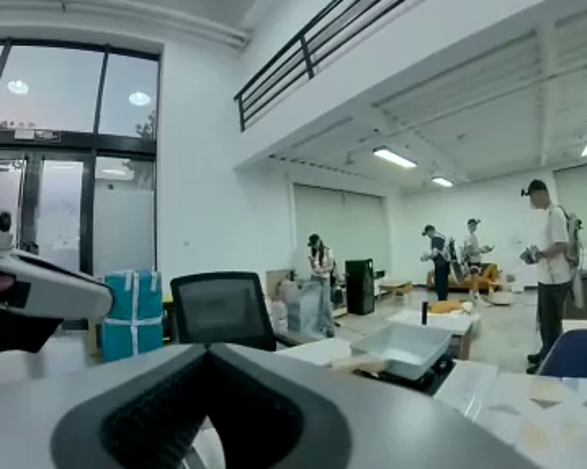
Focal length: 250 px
- What depth would a depth sensor at the camera report for pixel (134, 10) in feet?
- Approximately 7.8ft.
- Depth estimate for pixel (40, 85), please. Report lengths in feet.
- Roughly 6.2ft.
- Work out how far pixel (67, 64) is from the camera's viewpoint. Report lengths in feet.
- The camera is 7.1ft from pixel (67, 64).
- pixel (143, 193) further from lens than pixel (298, 288)
- no
